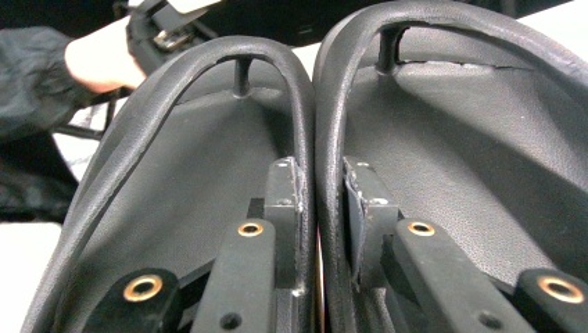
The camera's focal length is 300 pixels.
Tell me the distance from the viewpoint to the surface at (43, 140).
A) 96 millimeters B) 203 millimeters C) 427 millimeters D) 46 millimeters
C
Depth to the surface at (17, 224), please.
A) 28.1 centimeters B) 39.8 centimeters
B
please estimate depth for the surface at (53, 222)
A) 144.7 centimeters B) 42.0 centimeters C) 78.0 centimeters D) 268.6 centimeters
B
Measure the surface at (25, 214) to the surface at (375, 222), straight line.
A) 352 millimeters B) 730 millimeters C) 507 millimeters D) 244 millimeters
C
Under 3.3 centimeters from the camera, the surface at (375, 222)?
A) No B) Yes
A
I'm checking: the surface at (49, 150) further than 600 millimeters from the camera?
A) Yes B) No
B
